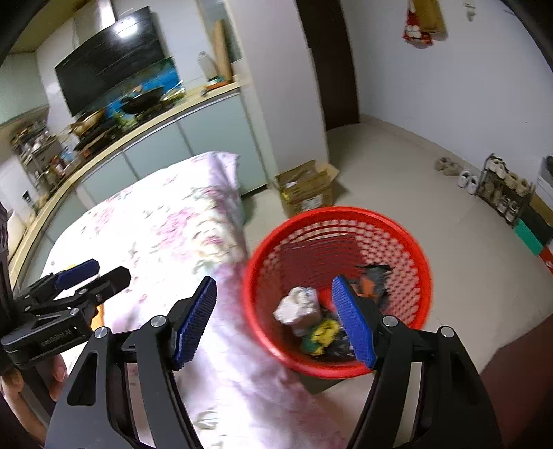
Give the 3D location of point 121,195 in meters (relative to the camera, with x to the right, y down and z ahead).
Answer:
(-0.406, -0.084, 0.455)

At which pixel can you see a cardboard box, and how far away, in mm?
[308,190], 1053 mm

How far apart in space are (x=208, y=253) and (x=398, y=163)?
161.0 centimetres

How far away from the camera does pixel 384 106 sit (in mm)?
1651

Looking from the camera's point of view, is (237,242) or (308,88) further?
(308,88)

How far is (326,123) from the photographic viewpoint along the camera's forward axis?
1.952 metres

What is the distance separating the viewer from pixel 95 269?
16.7cm

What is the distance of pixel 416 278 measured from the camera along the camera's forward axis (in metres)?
0.194

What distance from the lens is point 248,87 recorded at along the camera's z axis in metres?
0.855

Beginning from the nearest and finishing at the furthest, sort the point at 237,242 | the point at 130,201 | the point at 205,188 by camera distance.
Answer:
the point at 237,242 → the point at 205,188 → the point at 130,201

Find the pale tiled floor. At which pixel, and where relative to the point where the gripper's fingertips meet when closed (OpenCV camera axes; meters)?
[397,166], offset (0.918, -0.489, 1.217)

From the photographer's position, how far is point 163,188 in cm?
41.2

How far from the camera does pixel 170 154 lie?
1.053 meters

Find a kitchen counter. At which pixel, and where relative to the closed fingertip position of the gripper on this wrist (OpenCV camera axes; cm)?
[156, 121], offset (-63.4, -60.2, 77.8)

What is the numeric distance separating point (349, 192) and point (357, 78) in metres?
1.465

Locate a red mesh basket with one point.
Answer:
[406, 250]

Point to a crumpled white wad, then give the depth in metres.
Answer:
(294, 304), 0.232 metres

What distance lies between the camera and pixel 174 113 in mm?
926

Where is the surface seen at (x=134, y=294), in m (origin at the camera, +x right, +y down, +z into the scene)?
(-0.184, 0.089, 0.227)

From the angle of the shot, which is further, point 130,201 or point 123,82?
point 123,82

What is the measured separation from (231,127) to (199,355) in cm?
118.7

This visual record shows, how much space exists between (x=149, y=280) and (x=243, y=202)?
122.1 centimetres
